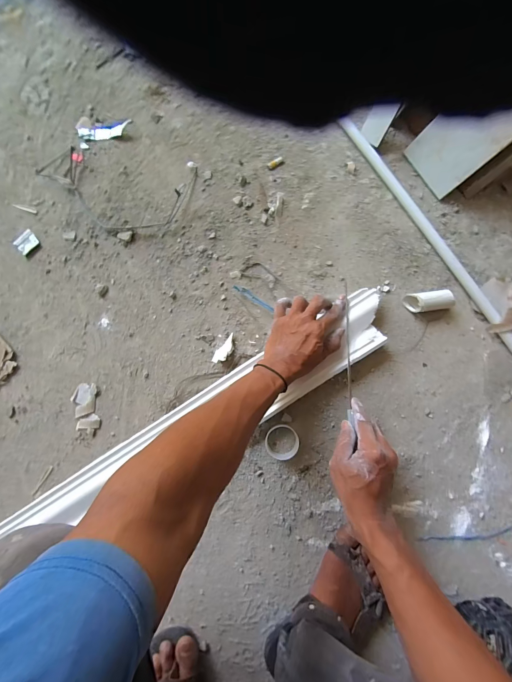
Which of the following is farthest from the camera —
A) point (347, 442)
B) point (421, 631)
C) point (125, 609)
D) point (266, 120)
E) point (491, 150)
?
point (266, 120)

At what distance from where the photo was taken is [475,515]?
480 mm

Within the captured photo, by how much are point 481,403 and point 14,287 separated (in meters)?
0.873

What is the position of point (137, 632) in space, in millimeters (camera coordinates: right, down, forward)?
(-67, 165, 166)

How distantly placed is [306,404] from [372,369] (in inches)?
5.18

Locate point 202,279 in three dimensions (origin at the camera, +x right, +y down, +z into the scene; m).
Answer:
(-0.099, -0.113, 0.541)

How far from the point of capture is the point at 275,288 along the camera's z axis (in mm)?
532

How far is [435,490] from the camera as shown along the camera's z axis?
488 mm

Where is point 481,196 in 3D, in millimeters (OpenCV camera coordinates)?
(404, -258, 526)

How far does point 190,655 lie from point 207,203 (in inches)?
29.94

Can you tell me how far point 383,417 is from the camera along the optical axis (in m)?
0.503

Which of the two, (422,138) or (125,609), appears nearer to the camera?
(125,609)

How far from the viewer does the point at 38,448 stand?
532 mm

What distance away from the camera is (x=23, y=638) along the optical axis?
0.142 m

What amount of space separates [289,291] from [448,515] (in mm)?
458

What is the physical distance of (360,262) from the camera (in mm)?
528

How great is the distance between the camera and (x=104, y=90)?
23.13 inches

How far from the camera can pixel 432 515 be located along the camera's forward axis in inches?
19.08

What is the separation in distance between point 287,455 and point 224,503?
0.138m

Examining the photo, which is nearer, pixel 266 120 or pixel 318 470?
pixel 318 470

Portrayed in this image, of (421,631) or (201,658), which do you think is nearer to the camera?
(421,631)

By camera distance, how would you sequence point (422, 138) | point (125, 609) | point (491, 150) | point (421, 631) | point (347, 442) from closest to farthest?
1. point (125, 609)
2. point (421, 631)
3. point (347, 442)
4. point (491, 150)
5. point (422, 138)

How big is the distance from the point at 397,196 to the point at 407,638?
2.013 feet
